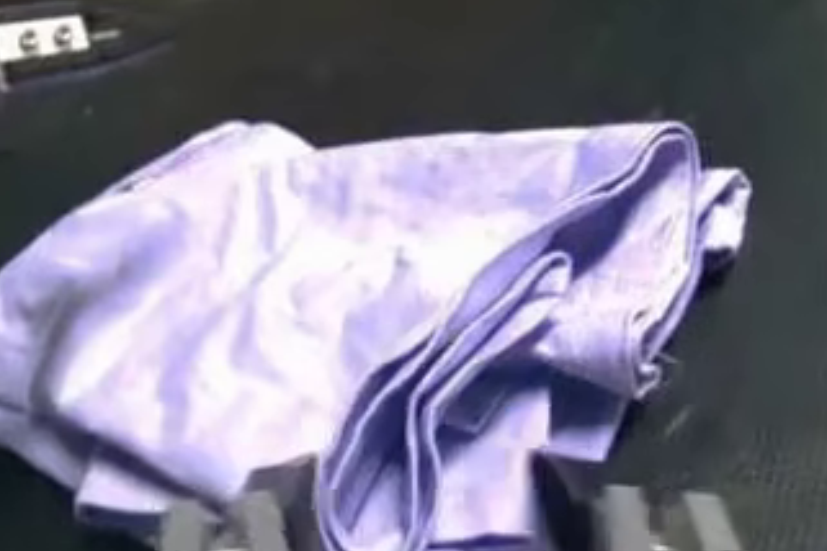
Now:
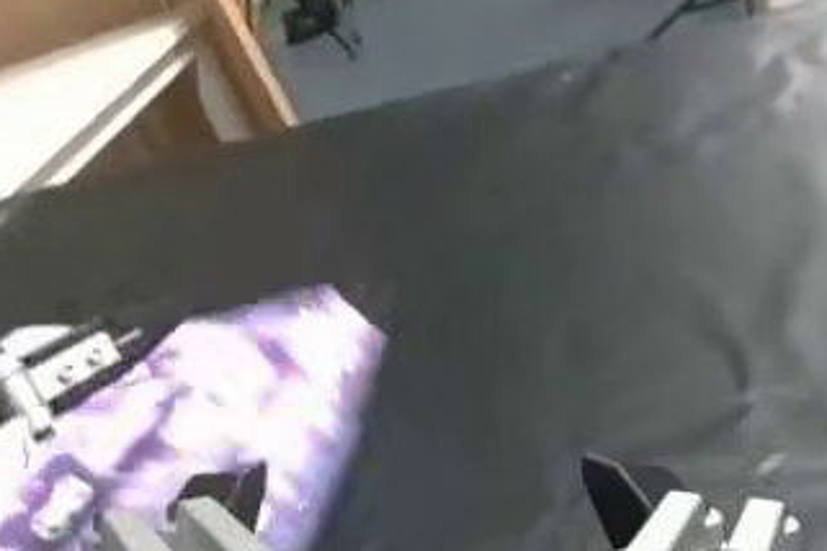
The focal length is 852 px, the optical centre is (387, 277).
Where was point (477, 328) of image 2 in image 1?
[806, 179]
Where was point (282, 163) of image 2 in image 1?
out of view
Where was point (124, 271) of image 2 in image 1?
[350, 50]
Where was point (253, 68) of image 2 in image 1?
out of view
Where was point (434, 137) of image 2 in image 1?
out of view
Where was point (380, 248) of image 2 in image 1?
[671, 70]
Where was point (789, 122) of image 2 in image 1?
out of view
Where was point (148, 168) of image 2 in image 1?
out of view
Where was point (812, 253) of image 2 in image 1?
out of view
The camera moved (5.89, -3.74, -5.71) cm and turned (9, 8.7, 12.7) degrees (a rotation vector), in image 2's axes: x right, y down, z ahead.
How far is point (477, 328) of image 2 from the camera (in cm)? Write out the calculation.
In image 1: (806, 179)
Lens distortion: small
Corrected for the turn = (806, 179) rotated by (-9, -8.7, -12.7) degrees = (637, 244)
Parallax in x = 637 - 477 = 160 px
Pixels from centre = 637 - 387 = 250 px
Depth = (focal length * move right - pixels from centre * move ahead) / parallax = (852 * 5.89 - 250 * (-5.71)) / 160 = (5018.28 - (-1427.5)) / 160 = 6445.78 / 160 = 40.3 cm
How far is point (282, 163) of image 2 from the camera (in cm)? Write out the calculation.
In image 1: out of view, so can't triangulate
Depth by eye: about 63.9 cm
